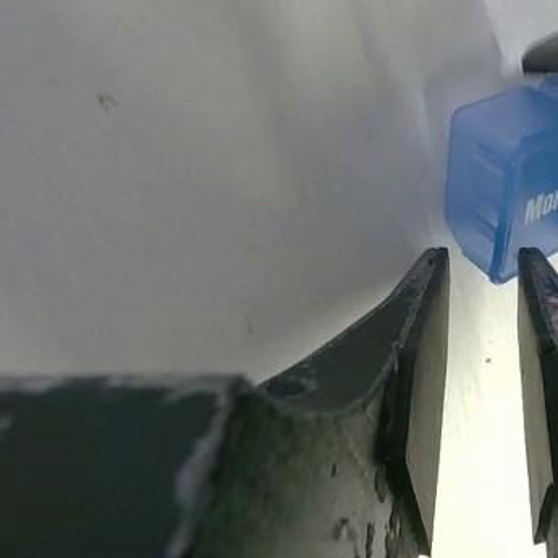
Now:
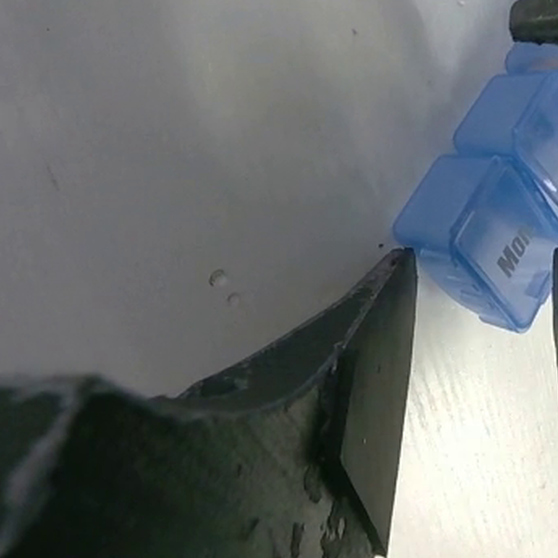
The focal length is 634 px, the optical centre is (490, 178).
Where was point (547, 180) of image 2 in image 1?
moved
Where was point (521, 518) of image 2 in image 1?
out of view
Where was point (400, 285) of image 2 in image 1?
on the gripper
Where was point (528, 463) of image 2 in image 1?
out of view
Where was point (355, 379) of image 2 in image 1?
on the gripper
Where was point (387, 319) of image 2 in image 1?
on the gripper
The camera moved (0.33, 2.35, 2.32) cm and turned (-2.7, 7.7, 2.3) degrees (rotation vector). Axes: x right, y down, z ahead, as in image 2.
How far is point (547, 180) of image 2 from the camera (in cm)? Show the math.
Same point in image 1: it moved, so can't triangulate
Depth by eye ≈ 14.9 cm
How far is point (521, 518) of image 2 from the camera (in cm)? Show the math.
Same point in image 1: out of view, so can't triangulate
Depth by eye ≈ 20.0 cm
